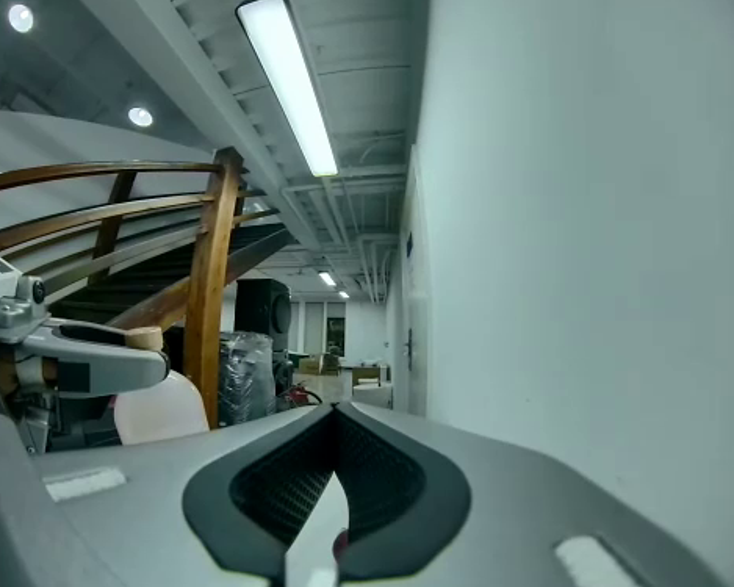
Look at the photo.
Operator: distance from camera to point 157,144? A rough figure will do.
Robot: About 1.8 meters.
Operator: From the camera, how far is point 255,136? A rough figure will do.
Robot: About 1.4 meters.
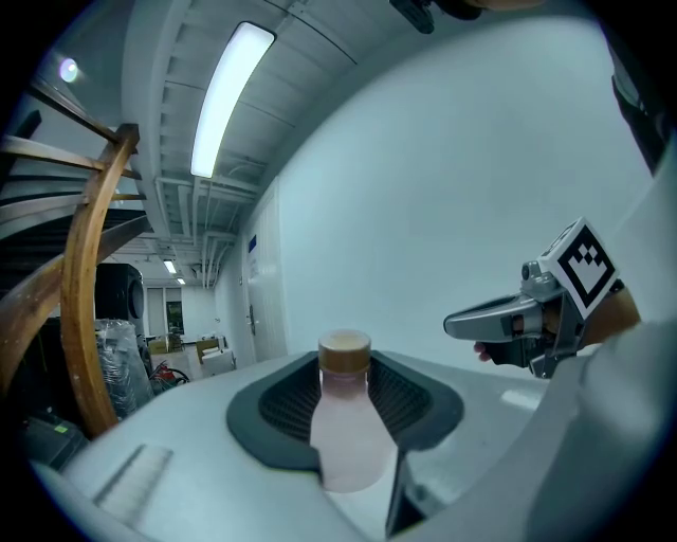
Operator: distance from camera to point 417,190? A rough figure will do.
Robot: About 0.4 meters.
Operator: From the camera, how far is point 396,185? A rough figure will do.
Robot: About 0.5 meters.
